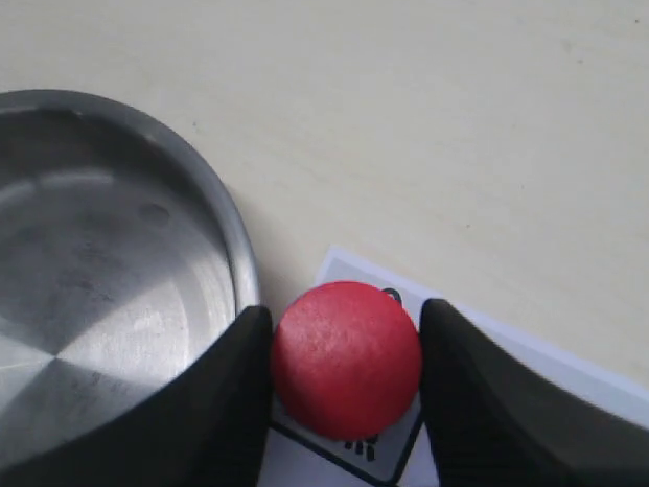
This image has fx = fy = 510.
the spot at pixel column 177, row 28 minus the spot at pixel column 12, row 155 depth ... 36 millimetres
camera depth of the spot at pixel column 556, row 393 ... 77 millimetres
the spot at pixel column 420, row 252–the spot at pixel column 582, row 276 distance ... 58 millimetres
